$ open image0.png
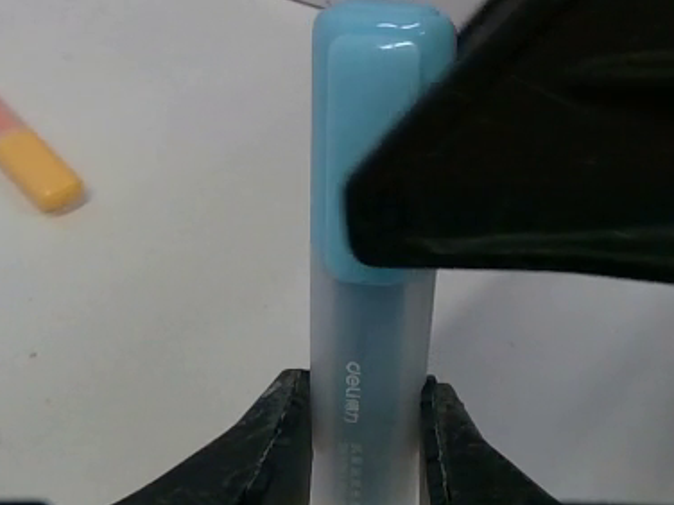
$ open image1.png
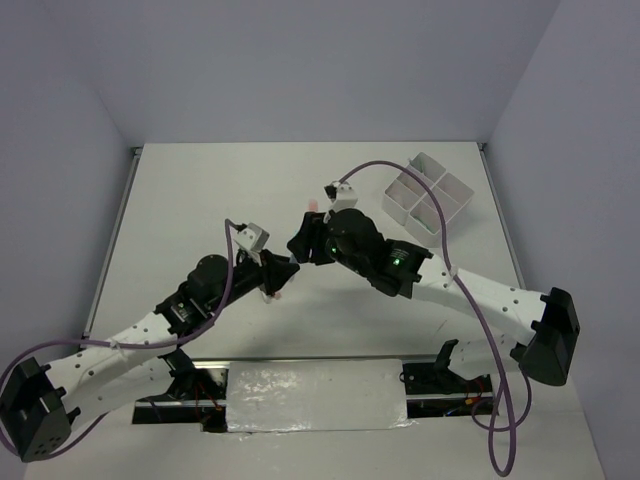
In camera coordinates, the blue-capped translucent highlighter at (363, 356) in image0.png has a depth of 13cm.
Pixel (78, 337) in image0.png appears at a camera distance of 33cm.
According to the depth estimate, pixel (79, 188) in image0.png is 36cm from the camera.
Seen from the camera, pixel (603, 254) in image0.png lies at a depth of 9cm.
